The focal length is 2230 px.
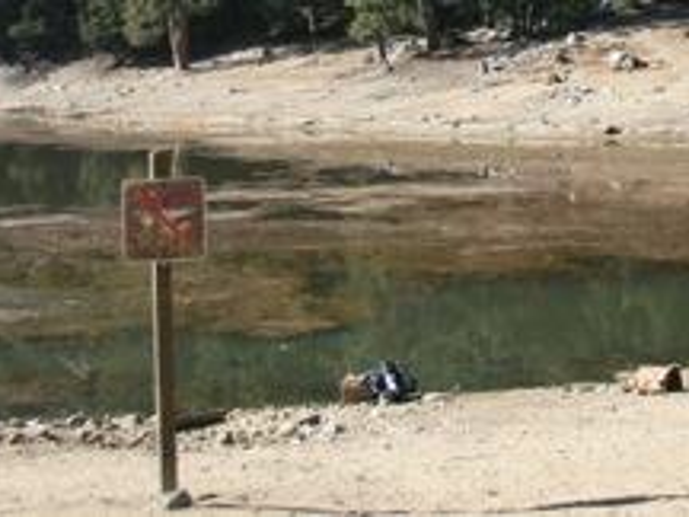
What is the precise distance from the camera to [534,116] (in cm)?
7747

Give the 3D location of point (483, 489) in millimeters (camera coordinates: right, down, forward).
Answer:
(877, 1463, 14091)

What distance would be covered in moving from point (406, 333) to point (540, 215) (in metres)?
17.3

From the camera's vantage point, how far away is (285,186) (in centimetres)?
5680

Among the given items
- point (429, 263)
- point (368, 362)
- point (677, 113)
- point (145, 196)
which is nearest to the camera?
point (145, 196)

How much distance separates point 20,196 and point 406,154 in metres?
15.1

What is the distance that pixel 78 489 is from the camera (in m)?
15.4

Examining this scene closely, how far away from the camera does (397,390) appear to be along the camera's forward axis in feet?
76.2

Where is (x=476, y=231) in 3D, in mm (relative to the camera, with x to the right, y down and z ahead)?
(2627, -539, 44271)

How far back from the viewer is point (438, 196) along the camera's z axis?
52.5 m

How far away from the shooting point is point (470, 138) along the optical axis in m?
73.8

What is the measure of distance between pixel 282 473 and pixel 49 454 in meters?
4.42

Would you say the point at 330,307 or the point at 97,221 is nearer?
the point at 330,307

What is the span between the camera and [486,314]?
3237 cm

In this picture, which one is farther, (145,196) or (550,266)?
(550,266)

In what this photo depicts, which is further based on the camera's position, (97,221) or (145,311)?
(97,221)

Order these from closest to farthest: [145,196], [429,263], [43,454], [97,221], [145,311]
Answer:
[145,196] < [43,454] < [145,311] < [429,263] < [97,221]

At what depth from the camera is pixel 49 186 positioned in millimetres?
59773

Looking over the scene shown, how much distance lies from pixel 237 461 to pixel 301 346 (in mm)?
12399

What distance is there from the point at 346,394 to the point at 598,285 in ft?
40.9

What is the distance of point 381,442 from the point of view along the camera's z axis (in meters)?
18.4

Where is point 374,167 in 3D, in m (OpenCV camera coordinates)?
(0.85, -2.55, 62.77)

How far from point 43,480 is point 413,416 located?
5533mm
